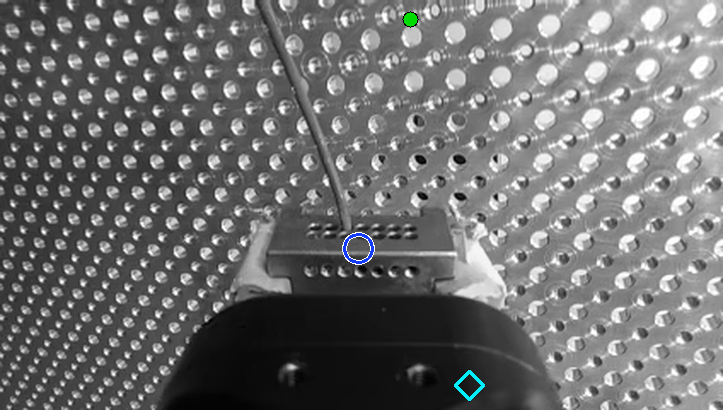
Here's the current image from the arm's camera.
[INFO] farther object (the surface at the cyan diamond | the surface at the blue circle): The surface at the blue circle.
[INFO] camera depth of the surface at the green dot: 0.238 m.
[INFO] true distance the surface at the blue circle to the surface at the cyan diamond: 0.050 m.
